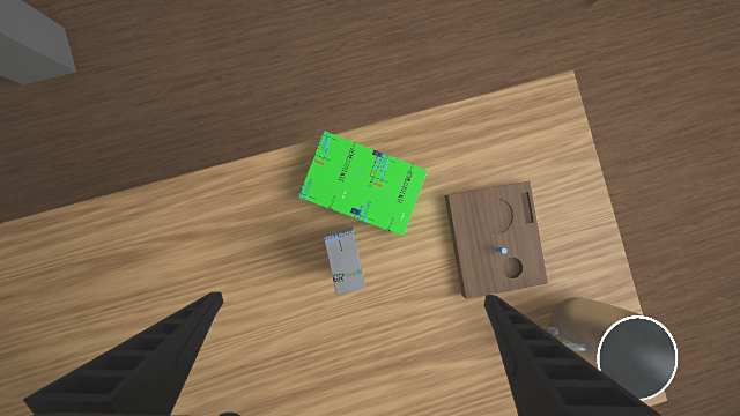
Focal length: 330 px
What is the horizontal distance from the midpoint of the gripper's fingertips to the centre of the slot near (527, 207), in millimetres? 245 millimetres
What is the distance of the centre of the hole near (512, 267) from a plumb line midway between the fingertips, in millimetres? 225 millimetres
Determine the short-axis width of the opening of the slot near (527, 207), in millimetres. 12 millimetres
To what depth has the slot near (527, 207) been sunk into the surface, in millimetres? 5 millimetres
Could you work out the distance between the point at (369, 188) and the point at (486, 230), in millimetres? 173 millimetres
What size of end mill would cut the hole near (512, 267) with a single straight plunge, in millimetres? 29 millimetres
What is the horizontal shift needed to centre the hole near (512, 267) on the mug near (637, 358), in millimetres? 137 millimetres
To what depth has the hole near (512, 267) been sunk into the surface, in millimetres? 10 millimetres
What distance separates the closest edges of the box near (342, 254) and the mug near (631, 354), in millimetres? 247 millimetres
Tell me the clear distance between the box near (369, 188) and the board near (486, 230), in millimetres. 41 millimetres
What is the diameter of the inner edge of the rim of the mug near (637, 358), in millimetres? 91 millimetres
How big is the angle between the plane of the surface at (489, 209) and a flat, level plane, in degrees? 0 degrees
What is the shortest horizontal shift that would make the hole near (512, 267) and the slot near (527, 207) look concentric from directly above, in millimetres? 86 millimetres
